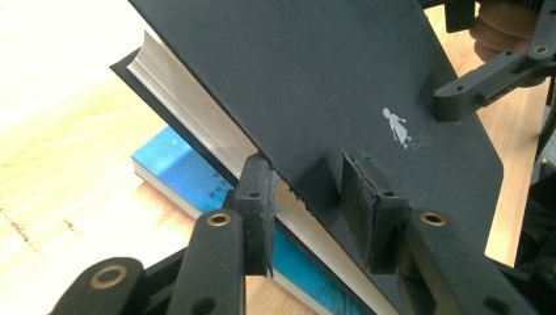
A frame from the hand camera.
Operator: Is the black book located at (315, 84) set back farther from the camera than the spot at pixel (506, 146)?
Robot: Nope.
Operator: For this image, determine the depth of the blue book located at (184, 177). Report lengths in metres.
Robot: 0.182 m.
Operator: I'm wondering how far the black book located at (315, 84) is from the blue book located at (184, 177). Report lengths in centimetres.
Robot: 10.6 cm.
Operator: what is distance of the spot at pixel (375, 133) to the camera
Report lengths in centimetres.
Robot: 14.1 cm.
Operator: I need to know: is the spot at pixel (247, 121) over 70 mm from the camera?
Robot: Yep.
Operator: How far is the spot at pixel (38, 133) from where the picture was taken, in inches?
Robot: 8.2 in.
